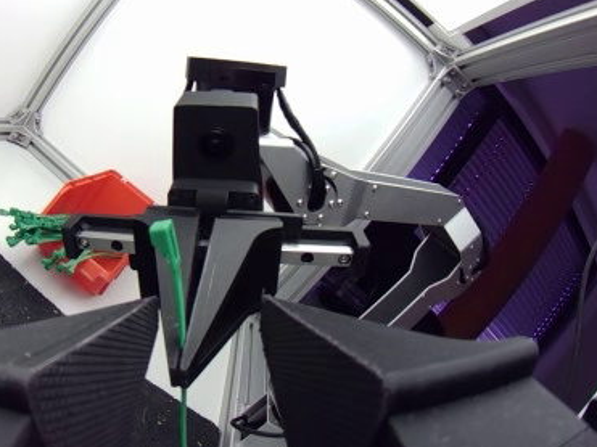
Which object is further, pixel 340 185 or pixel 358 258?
pixel 340 185

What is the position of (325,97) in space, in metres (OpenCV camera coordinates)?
(0.067, -0.267, 0.751)

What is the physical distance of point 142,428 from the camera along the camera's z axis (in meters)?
0.349

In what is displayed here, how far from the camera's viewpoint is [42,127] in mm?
683

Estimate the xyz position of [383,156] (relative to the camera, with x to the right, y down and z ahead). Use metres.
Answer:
(0.187, -0.138, 0.761)

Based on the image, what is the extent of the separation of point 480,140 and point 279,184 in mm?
2702

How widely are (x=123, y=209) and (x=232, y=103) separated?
54.6cm

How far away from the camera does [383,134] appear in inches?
30.85

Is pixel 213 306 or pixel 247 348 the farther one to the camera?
pixel 247 348

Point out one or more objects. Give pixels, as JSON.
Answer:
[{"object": "tie", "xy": [164, 240]}]

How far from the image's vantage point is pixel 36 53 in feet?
1.861

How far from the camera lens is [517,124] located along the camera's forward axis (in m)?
2.479

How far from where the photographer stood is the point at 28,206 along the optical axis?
514mm

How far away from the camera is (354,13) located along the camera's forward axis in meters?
0.716

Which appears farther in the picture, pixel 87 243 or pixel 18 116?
pixel 18 116

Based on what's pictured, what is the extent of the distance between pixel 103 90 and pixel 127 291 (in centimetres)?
45.5

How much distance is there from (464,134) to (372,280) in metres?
1.394

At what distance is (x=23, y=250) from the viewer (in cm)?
42.3
